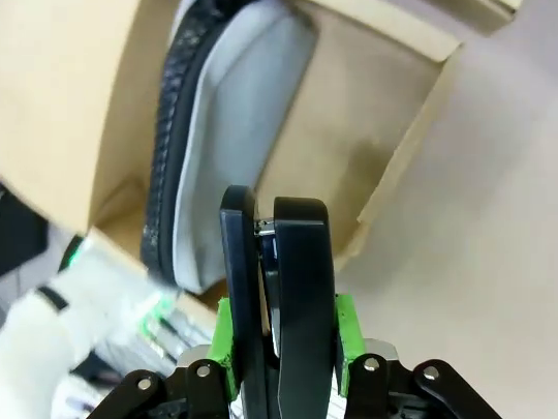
1. Work out how far the black stapler at (291, 272) is from the camera's viewpoint. Report lengths in inches. Digits only.
4.6
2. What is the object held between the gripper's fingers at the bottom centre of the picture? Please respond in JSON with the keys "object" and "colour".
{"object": "stapler-like object", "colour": "black"}
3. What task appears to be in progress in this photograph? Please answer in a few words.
Moving a held object at an open box
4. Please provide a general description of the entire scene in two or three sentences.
A gripper with bright green fingers holds a black object that resembles a stapler in front of an open cardboard box. Inside the box is a grey case with a dark edge, and the box rests on a pale surface. Blurred white and black items are visible at the lower left.
